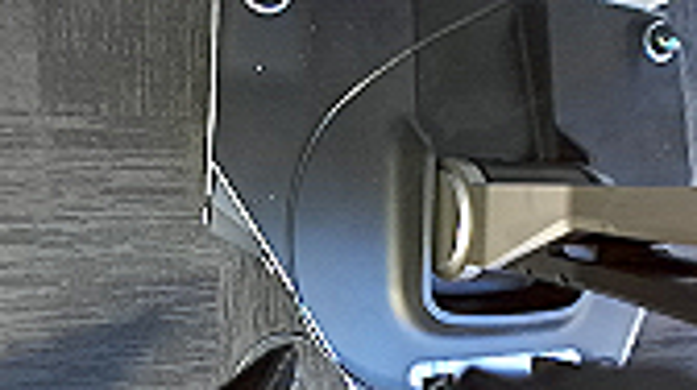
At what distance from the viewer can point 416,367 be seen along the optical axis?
1.328 ft

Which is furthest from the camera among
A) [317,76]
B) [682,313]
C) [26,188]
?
[26,188]

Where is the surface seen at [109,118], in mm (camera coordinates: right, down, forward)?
(-380, -142, 604)

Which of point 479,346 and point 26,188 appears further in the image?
point 26,188

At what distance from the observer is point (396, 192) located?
0.41m

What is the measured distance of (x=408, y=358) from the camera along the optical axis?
1.324 ft

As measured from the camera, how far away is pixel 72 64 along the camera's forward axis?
1.926 feet

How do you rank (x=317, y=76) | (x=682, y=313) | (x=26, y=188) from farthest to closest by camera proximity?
1. (x=26, y=188)
2. (x=317, y=76)
3. (x=682, y=313)

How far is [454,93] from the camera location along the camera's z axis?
47.8 cm

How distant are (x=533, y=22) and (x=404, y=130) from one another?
26.6cm

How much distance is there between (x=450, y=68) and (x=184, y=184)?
0.46m

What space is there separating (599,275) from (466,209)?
0.12 m

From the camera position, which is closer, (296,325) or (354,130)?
(354,130)

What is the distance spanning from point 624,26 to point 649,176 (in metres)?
0.21

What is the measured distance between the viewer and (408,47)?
1.432ft

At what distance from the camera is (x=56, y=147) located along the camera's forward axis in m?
0.59

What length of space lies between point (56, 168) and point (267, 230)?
44.1cm

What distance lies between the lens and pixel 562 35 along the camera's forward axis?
0.49 m

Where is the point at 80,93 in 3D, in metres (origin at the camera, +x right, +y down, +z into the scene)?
(-0.420, -0.179, 0.592)

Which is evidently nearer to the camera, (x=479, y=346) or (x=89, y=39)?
(x=479, y=346)

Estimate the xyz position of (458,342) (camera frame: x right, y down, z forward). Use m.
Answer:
(0.128, 0.153, 0.415)

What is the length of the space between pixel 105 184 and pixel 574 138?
0.70 m

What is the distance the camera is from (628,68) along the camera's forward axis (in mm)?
509
